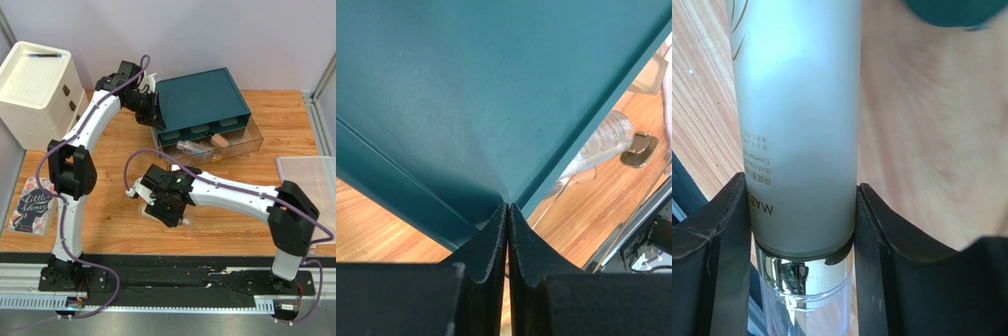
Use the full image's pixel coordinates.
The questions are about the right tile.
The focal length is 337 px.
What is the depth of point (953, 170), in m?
0.219
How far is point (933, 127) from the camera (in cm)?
20.0
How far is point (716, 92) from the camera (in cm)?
18.8
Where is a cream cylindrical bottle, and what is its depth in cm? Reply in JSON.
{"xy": [798, 94], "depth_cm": 9.7}
